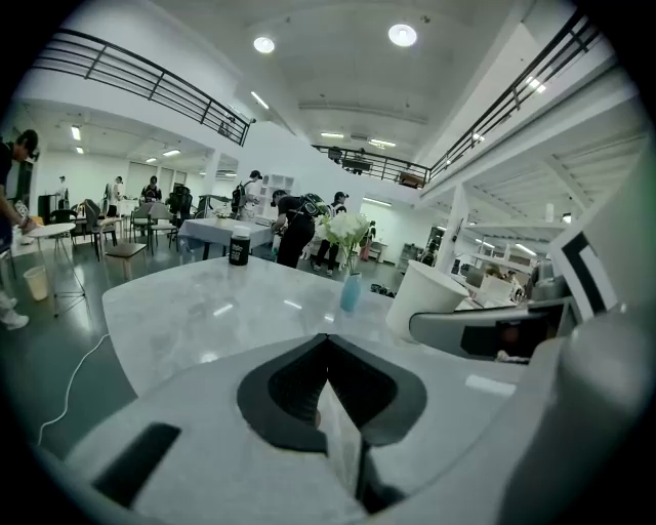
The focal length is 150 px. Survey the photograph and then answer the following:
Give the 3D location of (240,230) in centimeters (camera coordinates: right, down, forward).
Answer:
(-35.5, -11.4, 57.6)

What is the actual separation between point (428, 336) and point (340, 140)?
8284 millimetres

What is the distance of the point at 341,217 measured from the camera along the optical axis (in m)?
0.413

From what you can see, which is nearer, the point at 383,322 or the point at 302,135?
the point at 383,322

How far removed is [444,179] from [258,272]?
4.114 meters

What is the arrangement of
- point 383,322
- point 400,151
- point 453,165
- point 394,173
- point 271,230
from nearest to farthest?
1. point 383,322
2. point 271,230
3. point 453,165
4. point 394,173
5. point 400,151

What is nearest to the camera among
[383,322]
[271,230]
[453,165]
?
[383,322]

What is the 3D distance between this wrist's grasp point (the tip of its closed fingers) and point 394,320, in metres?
0.075

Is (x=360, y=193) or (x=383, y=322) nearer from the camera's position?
(x=383, y=322)

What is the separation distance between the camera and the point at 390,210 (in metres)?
5.332

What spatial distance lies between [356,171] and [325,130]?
10.554 feet

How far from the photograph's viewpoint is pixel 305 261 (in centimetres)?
345.2

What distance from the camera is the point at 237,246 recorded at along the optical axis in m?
0.569

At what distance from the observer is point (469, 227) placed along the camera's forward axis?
1976mm

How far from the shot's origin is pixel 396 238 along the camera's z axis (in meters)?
5.421

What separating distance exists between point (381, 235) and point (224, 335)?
5.777 meters

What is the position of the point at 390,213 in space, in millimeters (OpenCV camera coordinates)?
(2270, -1632, 5350)

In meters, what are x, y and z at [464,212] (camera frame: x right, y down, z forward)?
(2.478, -0.825, 2.215)

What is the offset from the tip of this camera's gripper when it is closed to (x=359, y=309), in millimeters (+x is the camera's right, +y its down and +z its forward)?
(97, 118, 391)

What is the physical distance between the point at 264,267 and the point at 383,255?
215.09 inches

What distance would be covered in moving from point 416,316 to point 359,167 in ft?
19.264

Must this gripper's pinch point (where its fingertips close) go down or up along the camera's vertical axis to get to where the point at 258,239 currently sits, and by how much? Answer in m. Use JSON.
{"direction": "up", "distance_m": 0.246}

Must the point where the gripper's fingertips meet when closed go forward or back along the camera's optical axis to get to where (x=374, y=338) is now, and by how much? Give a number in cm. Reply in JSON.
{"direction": "forward", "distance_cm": 25.3}

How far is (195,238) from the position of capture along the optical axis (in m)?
1.175

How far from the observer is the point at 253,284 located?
0.483 meters

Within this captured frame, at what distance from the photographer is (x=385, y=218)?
17.749 ft
